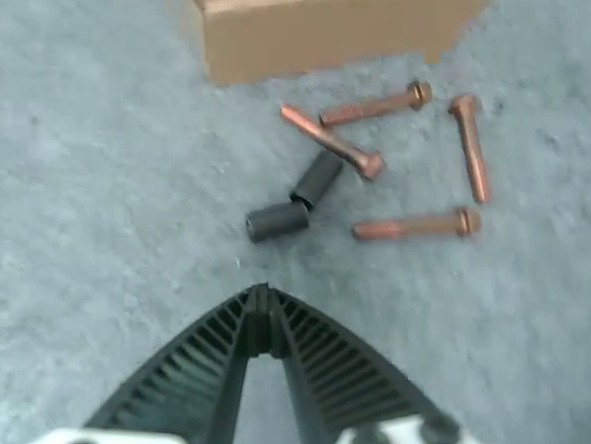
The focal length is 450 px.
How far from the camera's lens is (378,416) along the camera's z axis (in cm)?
8.0

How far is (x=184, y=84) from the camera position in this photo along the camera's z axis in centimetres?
28.5

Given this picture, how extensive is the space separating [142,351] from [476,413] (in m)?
0.180

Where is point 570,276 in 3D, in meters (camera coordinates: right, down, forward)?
(0.167, 0.033, 0.272)

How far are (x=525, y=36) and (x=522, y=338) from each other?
22.3cm

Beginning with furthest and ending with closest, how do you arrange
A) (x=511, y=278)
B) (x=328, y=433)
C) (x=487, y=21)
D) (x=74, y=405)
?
(x=487, y=21) → (x=511, y=278) → (x=74, y=405) → (x=328, y=433)

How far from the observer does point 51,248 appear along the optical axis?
24.1cm

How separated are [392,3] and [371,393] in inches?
9.40

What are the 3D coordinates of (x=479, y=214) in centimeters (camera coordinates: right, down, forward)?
(11.5, -0.5, 27.8)

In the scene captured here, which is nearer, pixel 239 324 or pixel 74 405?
pixel 239 324

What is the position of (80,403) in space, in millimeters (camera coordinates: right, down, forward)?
(-105, 89, 219)

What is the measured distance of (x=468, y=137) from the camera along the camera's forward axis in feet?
0.940

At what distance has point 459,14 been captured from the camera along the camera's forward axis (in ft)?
0.948

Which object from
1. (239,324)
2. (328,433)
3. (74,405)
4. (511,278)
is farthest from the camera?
(511,278)

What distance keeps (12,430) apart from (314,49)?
0.858 ft

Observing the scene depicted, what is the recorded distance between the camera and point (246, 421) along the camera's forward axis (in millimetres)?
226

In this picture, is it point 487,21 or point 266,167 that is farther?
point 487,21

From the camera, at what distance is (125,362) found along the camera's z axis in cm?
22.7

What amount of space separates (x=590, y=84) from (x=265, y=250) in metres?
0.268

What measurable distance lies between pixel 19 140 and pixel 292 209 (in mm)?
163

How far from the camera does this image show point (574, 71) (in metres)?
0.326

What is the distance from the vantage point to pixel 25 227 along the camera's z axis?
242 mm

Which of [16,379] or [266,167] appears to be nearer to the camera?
[16,379]
